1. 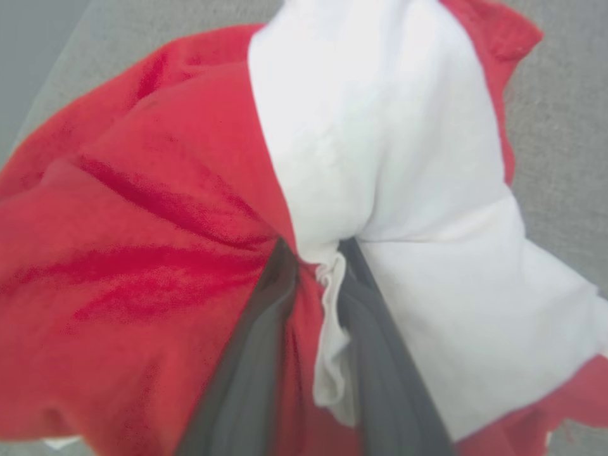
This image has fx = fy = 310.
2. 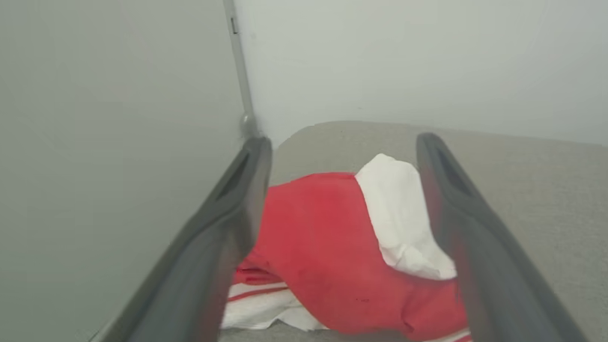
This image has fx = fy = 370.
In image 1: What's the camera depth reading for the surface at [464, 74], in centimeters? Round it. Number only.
8
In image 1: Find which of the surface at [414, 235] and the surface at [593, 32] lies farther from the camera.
surface at [593, 32]
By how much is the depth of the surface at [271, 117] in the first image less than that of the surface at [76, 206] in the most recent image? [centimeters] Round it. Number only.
49
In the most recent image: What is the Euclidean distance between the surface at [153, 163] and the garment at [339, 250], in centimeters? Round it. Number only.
51
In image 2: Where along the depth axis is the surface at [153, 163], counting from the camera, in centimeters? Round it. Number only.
68
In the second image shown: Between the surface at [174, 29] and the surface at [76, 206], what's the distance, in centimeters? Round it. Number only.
32
